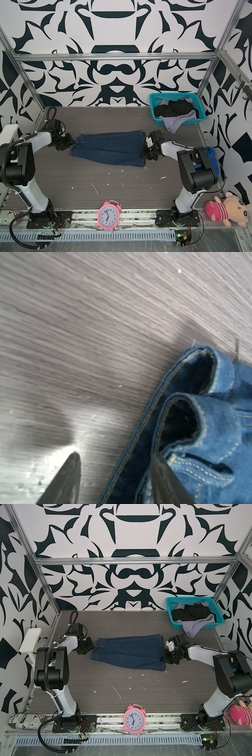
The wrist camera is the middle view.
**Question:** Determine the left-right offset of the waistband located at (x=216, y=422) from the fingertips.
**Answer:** 66 mm to the right

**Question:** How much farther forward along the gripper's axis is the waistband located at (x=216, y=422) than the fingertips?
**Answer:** 16 mm

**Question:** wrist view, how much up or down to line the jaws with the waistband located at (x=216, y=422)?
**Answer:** 15 mm up

